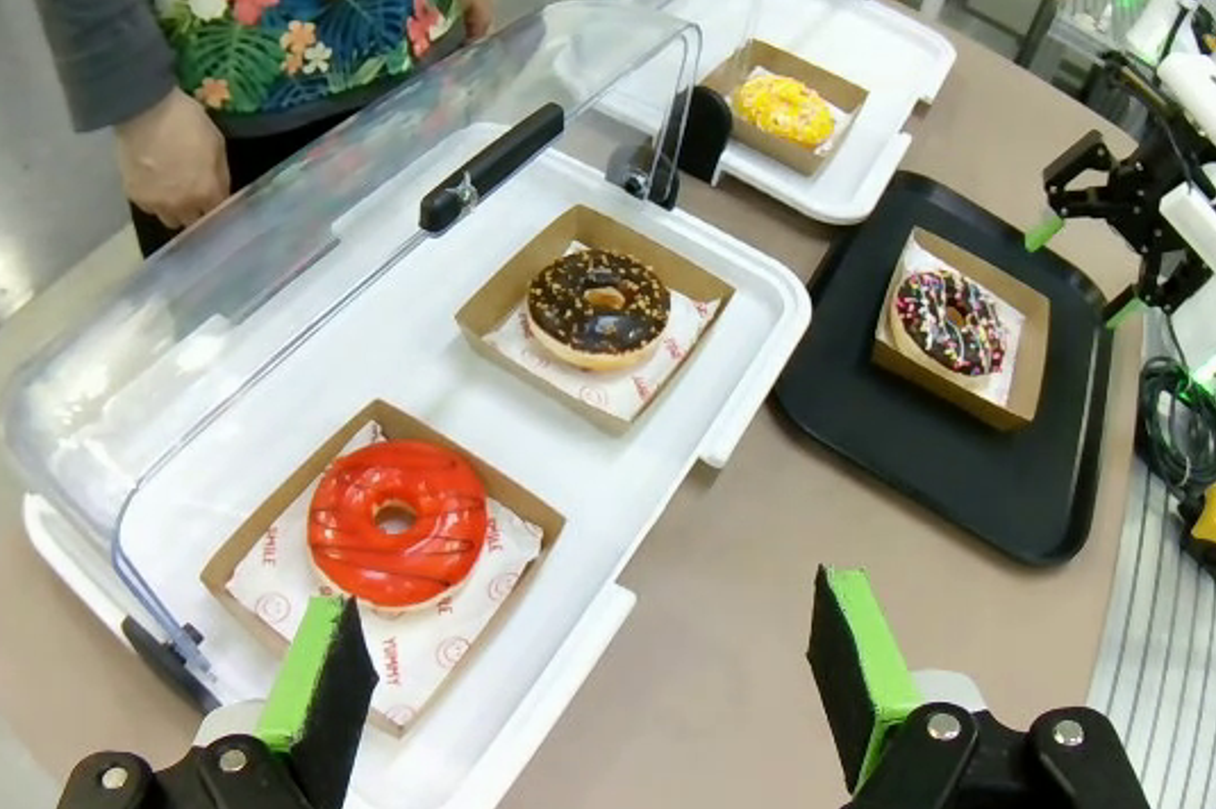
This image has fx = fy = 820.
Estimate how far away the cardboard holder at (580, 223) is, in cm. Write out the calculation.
Actual size ~ 13.5 cm
Edge pixels: (508, 262), (686, 368)
Size in the image = sqrt((686 - 508)**2 + (368 - 262)**2) = 207 px
Depth = focal length * actual size / size in the image = 820 * 13.5 / 207 = 53.5 cm
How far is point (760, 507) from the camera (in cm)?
48.2
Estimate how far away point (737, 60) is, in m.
0.714
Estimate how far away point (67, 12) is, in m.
0.421
